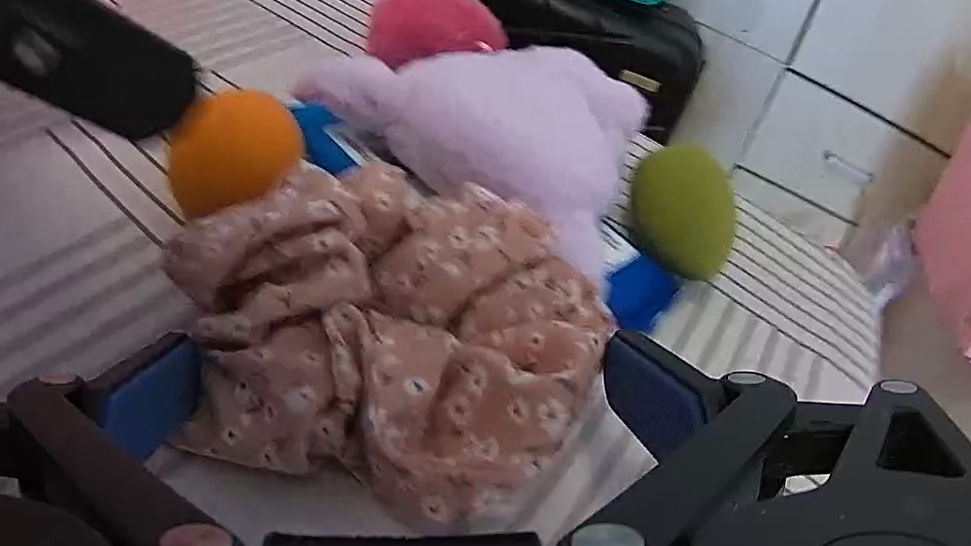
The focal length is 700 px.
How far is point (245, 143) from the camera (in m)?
0.19
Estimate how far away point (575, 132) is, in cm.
20.8
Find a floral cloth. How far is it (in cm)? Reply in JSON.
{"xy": [397, 336], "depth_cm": 13.2}
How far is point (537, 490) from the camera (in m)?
0.16
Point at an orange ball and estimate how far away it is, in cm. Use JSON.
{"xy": [235, 141], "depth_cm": 18.8}
